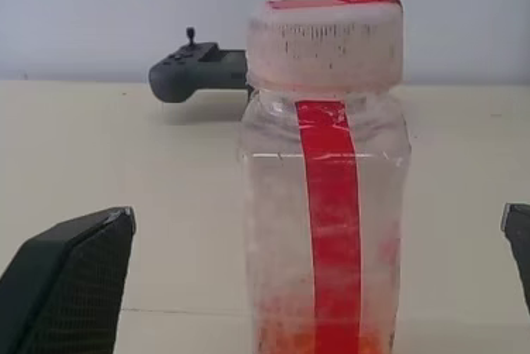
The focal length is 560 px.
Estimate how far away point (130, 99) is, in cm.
57.9
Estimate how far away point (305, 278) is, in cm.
13.9
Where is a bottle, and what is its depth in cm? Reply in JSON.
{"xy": [324, 150], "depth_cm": 12.6}
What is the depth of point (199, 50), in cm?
52.7
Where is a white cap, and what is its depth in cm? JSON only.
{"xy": [324, 44], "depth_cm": 12.4}
